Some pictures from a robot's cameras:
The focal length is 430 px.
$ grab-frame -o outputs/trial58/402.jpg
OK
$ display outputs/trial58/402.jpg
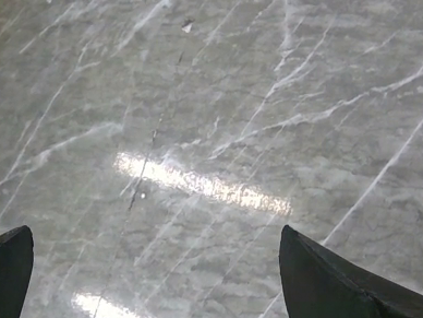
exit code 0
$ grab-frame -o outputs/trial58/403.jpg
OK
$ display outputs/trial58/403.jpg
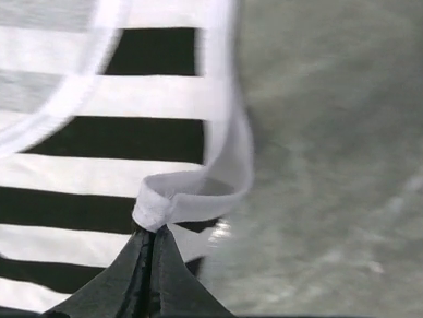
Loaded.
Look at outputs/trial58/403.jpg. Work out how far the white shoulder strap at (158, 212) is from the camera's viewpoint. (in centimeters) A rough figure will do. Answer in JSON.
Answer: {"result_cm": 15}
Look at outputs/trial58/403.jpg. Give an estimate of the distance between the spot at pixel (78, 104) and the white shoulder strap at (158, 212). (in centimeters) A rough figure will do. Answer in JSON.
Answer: {"result_cm": 8}
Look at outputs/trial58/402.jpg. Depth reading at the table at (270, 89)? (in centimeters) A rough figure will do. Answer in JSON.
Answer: {"result_cm": 36}
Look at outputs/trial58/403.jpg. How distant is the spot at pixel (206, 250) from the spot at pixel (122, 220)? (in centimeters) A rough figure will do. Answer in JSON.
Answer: {"result_cm": 4}
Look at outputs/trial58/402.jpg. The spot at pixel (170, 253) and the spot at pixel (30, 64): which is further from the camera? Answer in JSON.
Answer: {"result": "spot at pixel (30, 64)"}
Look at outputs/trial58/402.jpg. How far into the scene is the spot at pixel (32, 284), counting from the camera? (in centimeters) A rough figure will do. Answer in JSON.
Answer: {"result_cm": 38}
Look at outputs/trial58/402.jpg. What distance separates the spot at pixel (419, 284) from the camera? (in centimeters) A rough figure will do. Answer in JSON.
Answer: {"result_cm": 29}
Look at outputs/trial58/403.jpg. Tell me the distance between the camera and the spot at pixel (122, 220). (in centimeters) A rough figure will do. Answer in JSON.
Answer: {"result_cm": 21}
